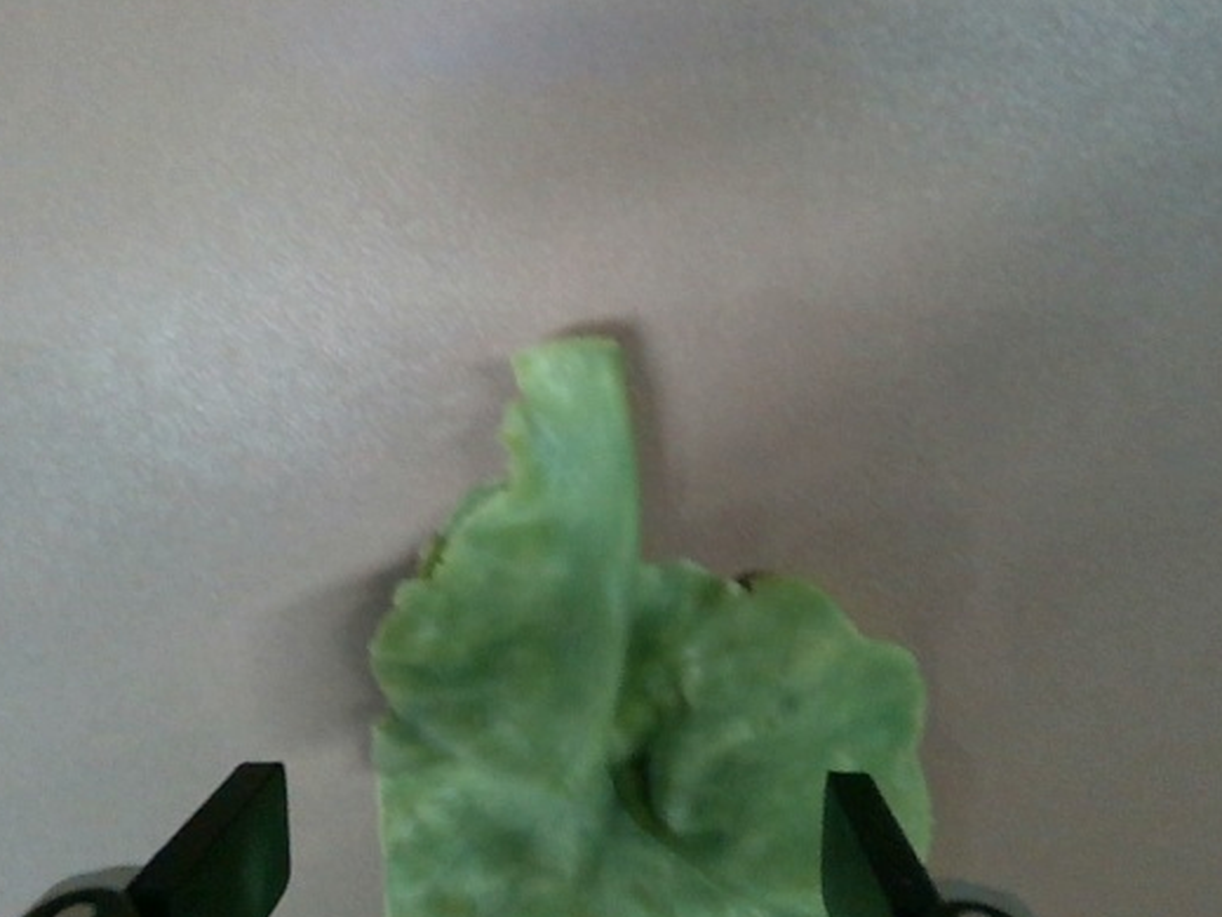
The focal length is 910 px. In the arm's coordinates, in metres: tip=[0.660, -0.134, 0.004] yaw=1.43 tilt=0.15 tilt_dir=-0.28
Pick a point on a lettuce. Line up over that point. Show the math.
Lettuce: at (619, 755)
Spot straight below the gripper: (556, 815)
Gap right in the picture ≈ 0.012 m
Gap up in the picture ≈ 0.010 m
Picture right, in the arm's axes = (cos(yaw), sin(yaw)) = (cos(1.43), sin(1.43)) = (0.140, 0.990)
Picture up, in the arm's axes = (-sin(yaw), cos(yaw)) = (-0.990, 0.140)
Move = gap right * picture right + gap up * picture up = 0.012 * (0.140, 0.990) + 0.010 * (-0.990, 0.140) = (-0.008, 0.013) m
Goal = tip + move = (0.660, -0.134) + (-0.008, 0.013) = (0.652, -0.121) m
Length of the move = sqrt((-0.008)^2 + 0.013^2) = 0.015 m
Lined up to begin with (within 0.02 m)? 0.015 < 0.02, so yes
